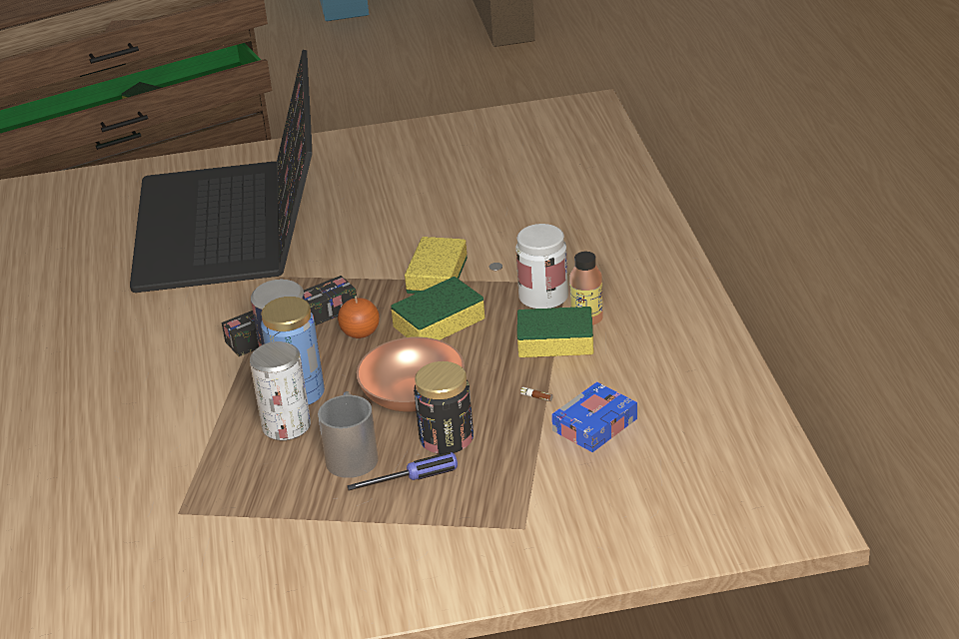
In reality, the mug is 0.07 meters wide.
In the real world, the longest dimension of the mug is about 0.11 meters.
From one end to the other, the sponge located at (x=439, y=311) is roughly 0.13 meters.
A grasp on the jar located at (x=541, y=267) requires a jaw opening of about 0.07 meters.
